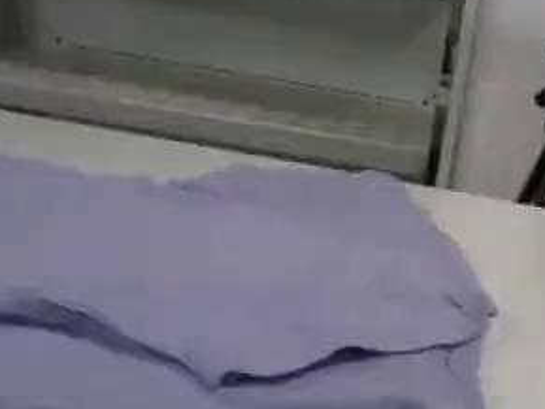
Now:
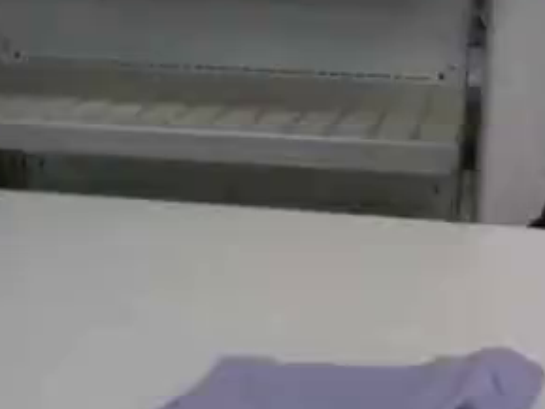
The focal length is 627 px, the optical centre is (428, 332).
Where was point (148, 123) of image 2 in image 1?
[171, 105]
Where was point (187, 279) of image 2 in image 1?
[211, 185]
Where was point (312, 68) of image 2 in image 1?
[314, 83]
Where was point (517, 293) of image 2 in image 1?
[440, 221]
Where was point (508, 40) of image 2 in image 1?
[483, 79]
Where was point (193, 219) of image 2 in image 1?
[215, 156]
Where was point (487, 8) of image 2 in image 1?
[468, 50]
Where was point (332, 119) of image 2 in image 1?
[327, 122]
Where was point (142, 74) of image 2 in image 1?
[166, 69]
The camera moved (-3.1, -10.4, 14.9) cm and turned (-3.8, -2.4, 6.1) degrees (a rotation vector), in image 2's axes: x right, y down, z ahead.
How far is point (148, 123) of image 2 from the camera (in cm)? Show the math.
Same point in image 1: (171, 105)
Lens distortion: small
With the camera's turn undone = (171, 105) rotated by (3.8, 2.4, -6.1) degrees = (170, 89)
Shift in y = 89 - 123 = -34 px
Pixels from centre = 89 - 332 = -243 px
Depth = (focal length * move down - pixels from centre * move ahead) / shift = (627 * (-10.4) - (-243) * 14.9) / (-34) = (-6520.8 - (-3620.7)) / (-34) = -2900.1 / (-34) = 85.3 cm
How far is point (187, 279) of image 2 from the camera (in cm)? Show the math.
Same point in image 1: (211, 185)
Lens distortion: small
With the camera's turn undone = (211, 185) rotated by (3.8, 2.4, -6.1) degrees = (220, 166)
Shift in y = 166 - 279 = -113 px
Pixels from centre = 166 - 332 = -166 px
Depth = (focal length * move down - pixels from centre * move ahead) / shift = (627 * (-10.4) - (-166) * 14.9) / (-113) = (-6520.8 - (-2473.4)) / (-113) = -4047.4 / (-113) = 35.8 cm
